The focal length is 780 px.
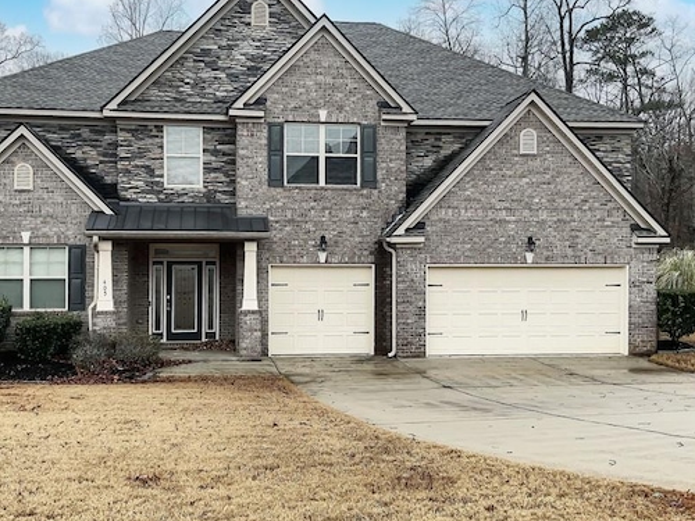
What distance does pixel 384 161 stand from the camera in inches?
744

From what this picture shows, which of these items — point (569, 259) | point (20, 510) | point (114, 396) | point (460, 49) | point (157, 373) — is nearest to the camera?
point (20, 510)

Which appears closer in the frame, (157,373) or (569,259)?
(157,373)

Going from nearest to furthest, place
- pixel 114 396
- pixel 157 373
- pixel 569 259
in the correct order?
1. pixel 114 396
2. pixel 157 373
3. pixel 569 259

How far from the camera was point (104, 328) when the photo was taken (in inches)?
685

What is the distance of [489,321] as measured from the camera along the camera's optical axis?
1822 centimetres

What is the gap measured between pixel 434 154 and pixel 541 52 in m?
25.8

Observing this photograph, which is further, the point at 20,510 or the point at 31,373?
the point at 31,373

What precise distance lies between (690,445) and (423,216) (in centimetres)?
956

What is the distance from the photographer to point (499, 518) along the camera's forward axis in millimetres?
6018

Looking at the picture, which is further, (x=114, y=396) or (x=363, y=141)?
(x=363, y=141)

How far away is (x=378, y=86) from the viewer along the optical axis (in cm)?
1861

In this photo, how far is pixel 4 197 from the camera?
17.9 meters

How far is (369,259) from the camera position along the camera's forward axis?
18.7m

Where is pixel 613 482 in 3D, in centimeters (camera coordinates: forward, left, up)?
(705, -238, -199)

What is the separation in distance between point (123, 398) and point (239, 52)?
10.6 m

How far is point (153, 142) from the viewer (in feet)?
62.5

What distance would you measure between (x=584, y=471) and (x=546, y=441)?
163cm

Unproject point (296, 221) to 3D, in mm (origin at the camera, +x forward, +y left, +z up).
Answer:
(18452, 1206, 925)

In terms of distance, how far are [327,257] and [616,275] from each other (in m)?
6.87

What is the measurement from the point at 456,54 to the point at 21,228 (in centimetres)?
1424

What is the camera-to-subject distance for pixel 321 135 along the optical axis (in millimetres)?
18562

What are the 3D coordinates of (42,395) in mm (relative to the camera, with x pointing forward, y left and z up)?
(12676, 4995, -2206)
